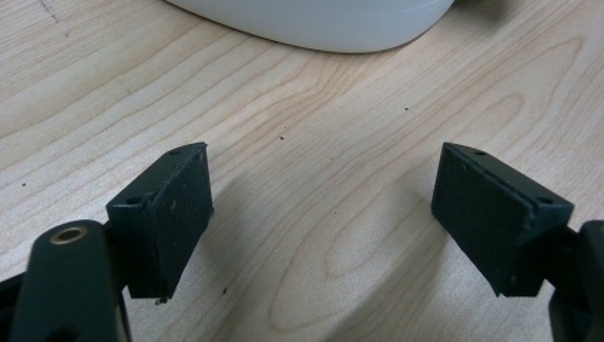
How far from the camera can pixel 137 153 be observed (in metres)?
0.112

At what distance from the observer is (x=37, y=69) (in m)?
0.128

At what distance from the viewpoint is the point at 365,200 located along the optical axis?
10.5cm

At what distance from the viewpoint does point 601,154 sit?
115 mm

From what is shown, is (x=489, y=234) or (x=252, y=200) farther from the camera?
(x=252, y=200)

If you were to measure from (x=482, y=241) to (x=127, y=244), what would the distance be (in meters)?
0.081

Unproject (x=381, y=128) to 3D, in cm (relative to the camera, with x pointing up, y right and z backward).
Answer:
(1.6, 3.0, -11.8)

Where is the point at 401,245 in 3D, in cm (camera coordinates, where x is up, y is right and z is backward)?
(-2.4, 3.2, -9.9)

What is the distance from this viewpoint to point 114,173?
0.108 m

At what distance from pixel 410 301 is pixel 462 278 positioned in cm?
1.8

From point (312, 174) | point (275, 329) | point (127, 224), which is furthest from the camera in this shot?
point (312, 174)

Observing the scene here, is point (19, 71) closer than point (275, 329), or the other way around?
point (275, 329)

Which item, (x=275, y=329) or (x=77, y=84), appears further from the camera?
(x=77, y=84)

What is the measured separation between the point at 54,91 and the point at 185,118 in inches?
2.19

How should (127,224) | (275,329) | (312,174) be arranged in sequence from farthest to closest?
(312,174)
(275,329)
(127,224)

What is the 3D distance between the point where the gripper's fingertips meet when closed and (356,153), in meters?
0.013

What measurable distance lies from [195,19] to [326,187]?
100mm

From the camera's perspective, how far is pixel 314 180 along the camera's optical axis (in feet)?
0.355

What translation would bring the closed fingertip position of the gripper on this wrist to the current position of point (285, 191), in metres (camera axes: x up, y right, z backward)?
(-0.005, -0.016, 0.005)

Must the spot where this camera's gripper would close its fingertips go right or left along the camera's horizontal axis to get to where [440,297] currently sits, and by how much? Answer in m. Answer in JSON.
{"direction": "right", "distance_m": 0.032}

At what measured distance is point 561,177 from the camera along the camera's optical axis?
0.111 metres

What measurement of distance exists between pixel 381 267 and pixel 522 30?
5.13 inches

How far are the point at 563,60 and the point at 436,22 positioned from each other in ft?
0.186

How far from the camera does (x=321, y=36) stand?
12.3 cm

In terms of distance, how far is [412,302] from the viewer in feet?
0.302

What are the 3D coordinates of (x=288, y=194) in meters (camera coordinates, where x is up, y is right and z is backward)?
(-0.008, -0.005, -0.106)

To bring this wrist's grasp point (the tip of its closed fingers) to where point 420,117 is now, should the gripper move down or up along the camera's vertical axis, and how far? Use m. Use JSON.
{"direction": "up", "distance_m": 0.023}
